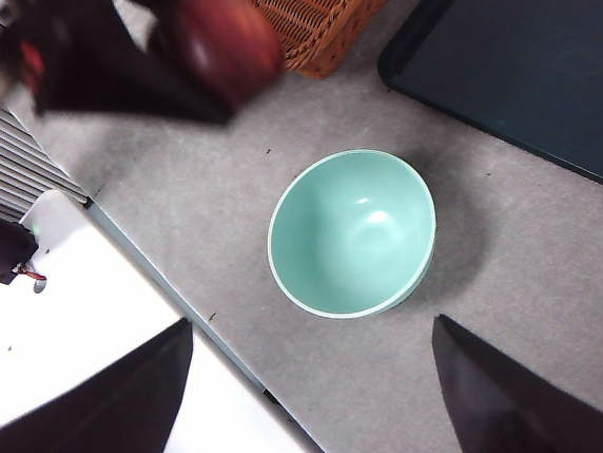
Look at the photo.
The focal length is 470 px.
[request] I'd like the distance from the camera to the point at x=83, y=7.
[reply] 18.8 centimeters
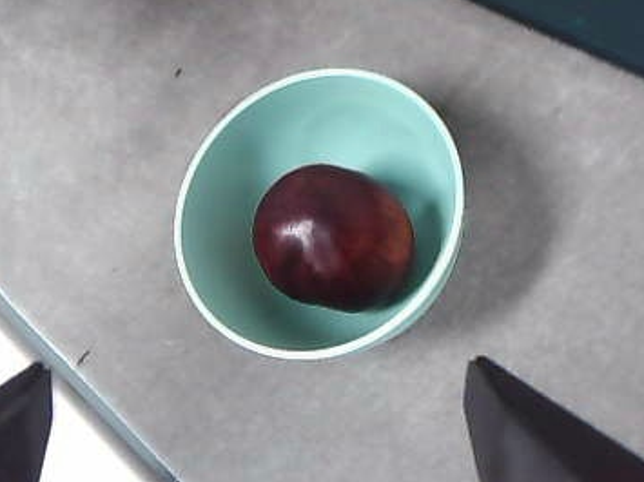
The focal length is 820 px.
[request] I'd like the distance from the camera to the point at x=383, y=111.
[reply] 34.1 centimeters
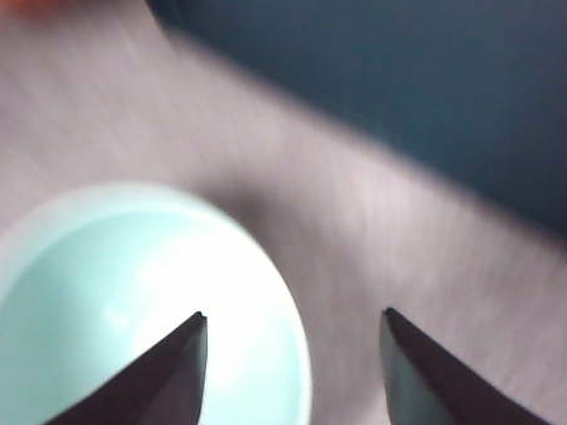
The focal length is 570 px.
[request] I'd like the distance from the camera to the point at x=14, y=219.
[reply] 26.1 centimeters
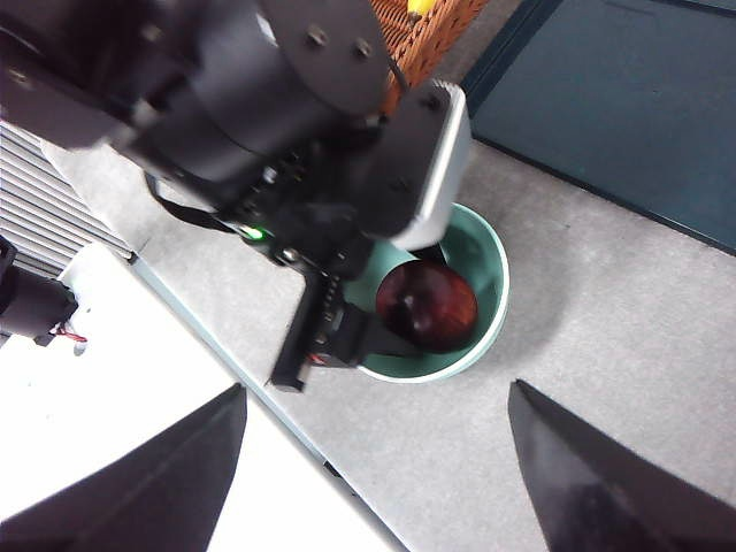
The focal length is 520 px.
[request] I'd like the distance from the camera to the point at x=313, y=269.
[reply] 24.0 centimeters
